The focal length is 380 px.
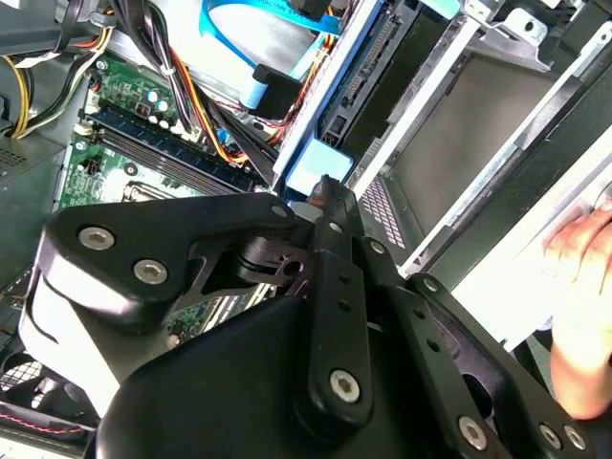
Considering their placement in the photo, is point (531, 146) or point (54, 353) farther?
point (531, 146)

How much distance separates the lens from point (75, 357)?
6.9 centimetres

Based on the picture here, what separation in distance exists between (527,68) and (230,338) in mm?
209

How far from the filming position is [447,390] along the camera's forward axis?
73 millimetres

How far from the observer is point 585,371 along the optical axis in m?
0.438

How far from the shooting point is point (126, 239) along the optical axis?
0.075m

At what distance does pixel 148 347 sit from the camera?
0.227 feet

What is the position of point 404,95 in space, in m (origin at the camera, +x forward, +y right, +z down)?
(0.163, 0.043, -0.057)

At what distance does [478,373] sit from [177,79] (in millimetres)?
228

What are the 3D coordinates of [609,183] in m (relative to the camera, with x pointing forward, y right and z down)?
(0.346, 0.282, -0.041)

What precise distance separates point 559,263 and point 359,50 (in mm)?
330

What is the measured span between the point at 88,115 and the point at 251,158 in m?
0.138

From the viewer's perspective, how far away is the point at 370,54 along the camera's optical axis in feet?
0.519

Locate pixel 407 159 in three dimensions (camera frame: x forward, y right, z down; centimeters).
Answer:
(30.8, 8.4, -5.6)

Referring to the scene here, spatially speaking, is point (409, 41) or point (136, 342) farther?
point (409, 41)

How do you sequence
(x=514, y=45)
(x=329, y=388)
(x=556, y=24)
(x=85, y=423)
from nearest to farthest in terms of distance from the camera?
(x=329, y=388) → (x=556, y=24) → (x=514, y=45) → (x=85, y=423)

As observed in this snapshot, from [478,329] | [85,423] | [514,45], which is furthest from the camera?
[85,423]

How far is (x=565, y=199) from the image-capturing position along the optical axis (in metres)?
0.355

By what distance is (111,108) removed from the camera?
0.296m

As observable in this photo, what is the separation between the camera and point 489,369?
9.8cm

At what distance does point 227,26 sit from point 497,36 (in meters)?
0.199

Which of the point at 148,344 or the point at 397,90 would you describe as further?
the point at 397,90

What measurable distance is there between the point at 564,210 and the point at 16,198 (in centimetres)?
47.8
